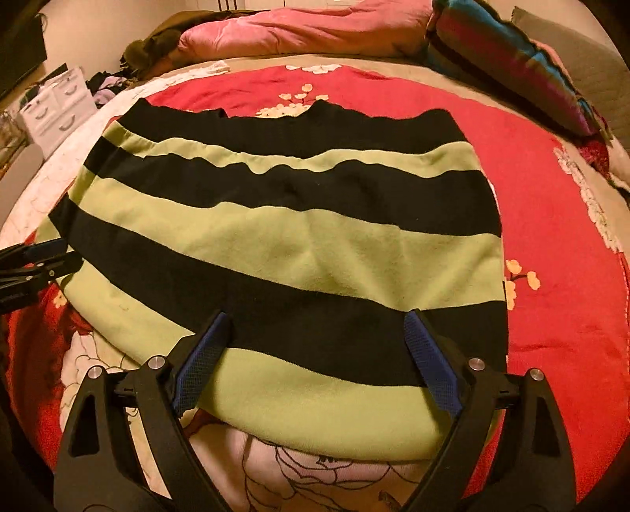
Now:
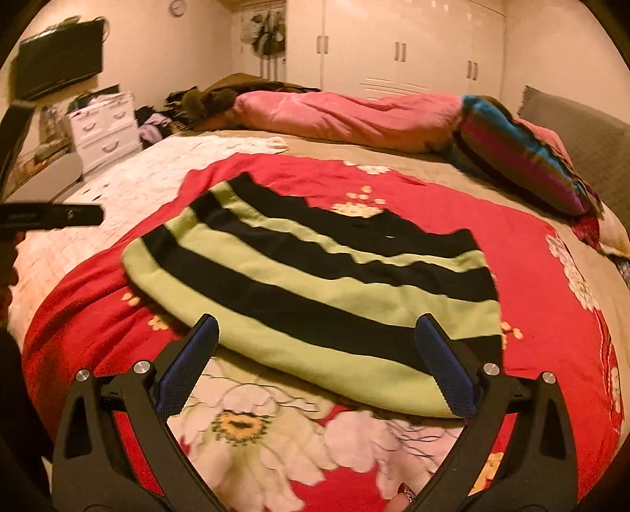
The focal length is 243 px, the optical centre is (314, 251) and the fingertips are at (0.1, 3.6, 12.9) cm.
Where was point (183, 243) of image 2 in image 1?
[79, 203]
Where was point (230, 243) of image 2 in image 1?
[113, 188]
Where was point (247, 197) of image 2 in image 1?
[138, 126]
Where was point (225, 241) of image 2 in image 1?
[110, 187]
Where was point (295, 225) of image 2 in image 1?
[182, 142]
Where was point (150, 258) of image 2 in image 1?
[53, 230]
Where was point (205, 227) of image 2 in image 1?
[99, 176]
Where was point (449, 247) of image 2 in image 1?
[416, 141]
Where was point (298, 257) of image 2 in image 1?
[177, 183]
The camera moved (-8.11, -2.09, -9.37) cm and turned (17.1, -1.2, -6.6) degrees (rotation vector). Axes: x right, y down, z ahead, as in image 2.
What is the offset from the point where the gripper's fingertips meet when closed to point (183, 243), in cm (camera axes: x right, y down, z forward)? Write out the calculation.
Same point in image 1: (79, 203)
Lens distortion: too large to triangulate
Depth by eye ~ 27.6 cm
Right of the camera ~ -16.7 cm
Down from the camera ~ -1.0 cm
From the fingertips = (right, down, depth) - fingertips = (-16.7, -1.0, 27.6) - (0.1, 3.6, 12.9) = (-16.8, -4.6, 14.7) cm
Between the fingers? no
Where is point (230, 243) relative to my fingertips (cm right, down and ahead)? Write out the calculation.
Same point in image 1: (113, 188)
Lens distortion: too large to triangulate
Depth by eye ~ 27.5 cm
Right of the camera ~ -9.9 cm
Down from the camera ~ -0.9 cm
From the fingertips = (right, down, depth) - fingertips = (-9.9, -0.9, 27.5) - (0.1, 3.6, 12.9) = (-10.0, -4.5, 14.6) cm
Between the fingers? no
